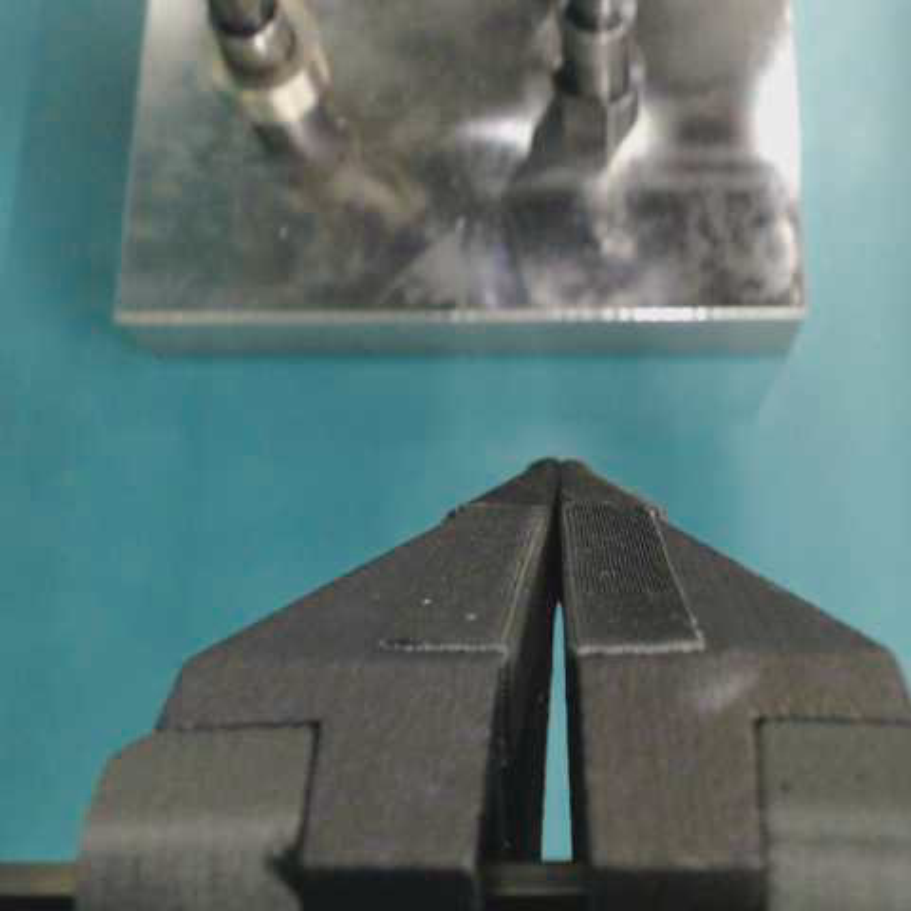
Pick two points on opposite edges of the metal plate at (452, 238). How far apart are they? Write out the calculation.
Real size ≈ 15.0 cm
Edge pixels: (131, 175), (798, 175)
Size in pixels = 798 − 131 = 667 px
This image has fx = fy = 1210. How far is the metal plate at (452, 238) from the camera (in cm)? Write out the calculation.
Depth = focal length × real size / size in pixels = 1210 × 15.0 / 667 = 27.2 cm
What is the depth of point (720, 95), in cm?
27.6
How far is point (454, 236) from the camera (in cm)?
26.6
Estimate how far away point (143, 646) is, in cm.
26.2
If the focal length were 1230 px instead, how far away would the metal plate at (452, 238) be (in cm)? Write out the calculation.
Depth = focal length × real size / size in pixels = 1230 × 15.0 / 667 = 27.7 cm
